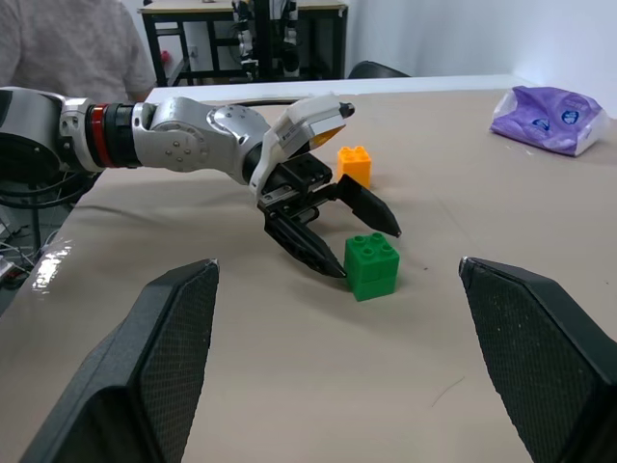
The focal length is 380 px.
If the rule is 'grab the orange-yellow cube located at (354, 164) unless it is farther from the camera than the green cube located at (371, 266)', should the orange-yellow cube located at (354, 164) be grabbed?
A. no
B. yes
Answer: A
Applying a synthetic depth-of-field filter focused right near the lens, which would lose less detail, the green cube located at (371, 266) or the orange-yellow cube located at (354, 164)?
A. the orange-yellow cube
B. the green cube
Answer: B
